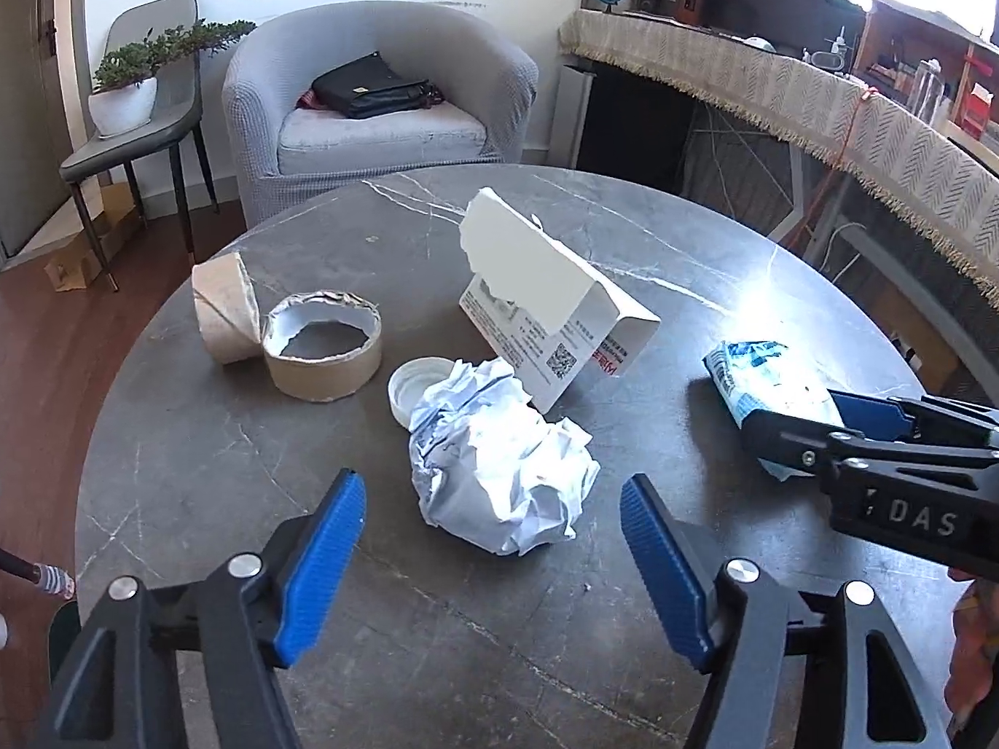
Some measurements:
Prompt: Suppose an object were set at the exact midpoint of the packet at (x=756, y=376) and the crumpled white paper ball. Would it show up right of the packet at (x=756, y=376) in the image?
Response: no

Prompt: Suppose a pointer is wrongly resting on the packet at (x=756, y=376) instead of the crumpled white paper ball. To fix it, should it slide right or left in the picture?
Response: left

